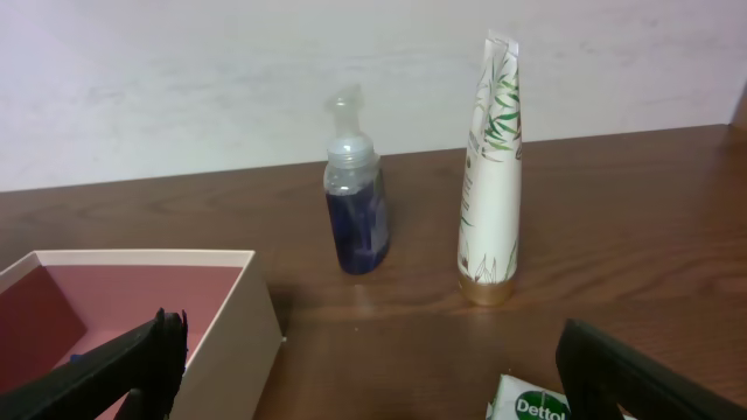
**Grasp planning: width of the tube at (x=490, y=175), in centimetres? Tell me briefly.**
From the image, the width of the tube at (x=490, y=175) is estimated at 4.0 centimetres.

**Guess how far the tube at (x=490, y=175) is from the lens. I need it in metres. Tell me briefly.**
In camera coordinates, the tube at (x=490, y=175) has a depth of 0.261 metres.

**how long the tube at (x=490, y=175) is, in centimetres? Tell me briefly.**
Based on the photo, the length of the tube at (x=490, y=175) is estimated at 20.7 centimetres.

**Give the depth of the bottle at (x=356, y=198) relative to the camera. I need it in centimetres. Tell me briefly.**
The bottle at (x=356, y=198) sits 33.1 centimetres from the camera.

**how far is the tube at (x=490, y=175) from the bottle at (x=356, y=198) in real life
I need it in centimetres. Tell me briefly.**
The distance separating the bottle at (x=356, y=198) and the tube at (x=490, y=175) is roughly 11.9 centimetres.

